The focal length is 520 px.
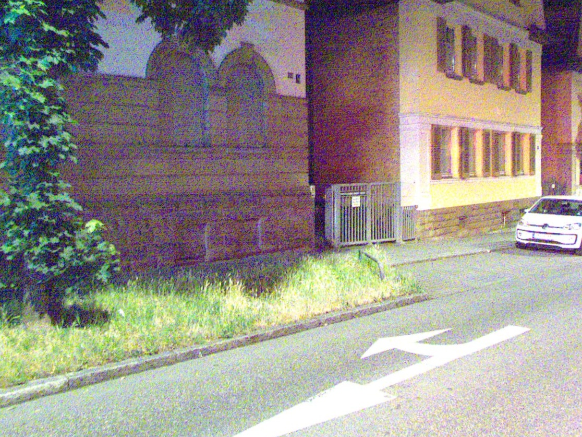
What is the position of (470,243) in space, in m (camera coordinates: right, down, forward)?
(4.83, 0.62, 14.91)

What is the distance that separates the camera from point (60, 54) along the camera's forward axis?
455cm

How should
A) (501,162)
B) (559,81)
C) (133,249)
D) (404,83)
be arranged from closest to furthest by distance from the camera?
1. (133,249)
2. (404,83)
3. (501,162)
4. (559,81)

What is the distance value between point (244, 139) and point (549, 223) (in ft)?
29.4

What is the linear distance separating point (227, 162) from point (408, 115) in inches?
287

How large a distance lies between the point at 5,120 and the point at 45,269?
1341 millimetres

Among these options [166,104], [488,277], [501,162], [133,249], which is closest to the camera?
[133,249]

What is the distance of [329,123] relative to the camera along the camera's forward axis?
17203mm

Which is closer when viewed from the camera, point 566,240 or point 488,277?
point 488,277

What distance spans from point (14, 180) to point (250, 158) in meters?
6.14

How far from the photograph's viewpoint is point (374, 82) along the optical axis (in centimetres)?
1597

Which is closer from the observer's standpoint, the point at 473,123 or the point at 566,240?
the point at 566,240

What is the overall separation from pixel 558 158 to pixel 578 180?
1201 mm

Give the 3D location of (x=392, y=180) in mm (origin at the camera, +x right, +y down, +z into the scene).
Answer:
(2649, -969, 14181)

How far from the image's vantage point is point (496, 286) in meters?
8.88

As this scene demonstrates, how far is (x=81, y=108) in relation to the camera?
7.60 m

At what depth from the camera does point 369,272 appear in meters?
8.52

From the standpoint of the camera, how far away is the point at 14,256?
14.6 ft

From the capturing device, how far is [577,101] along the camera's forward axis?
24716mm

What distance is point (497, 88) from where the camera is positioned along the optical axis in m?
18.5

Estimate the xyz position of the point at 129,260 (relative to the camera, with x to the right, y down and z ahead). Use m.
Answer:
(-2.67, 0.67, 8.35)

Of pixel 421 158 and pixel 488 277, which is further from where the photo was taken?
pixel 421 158

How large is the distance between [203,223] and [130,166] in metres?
1.86
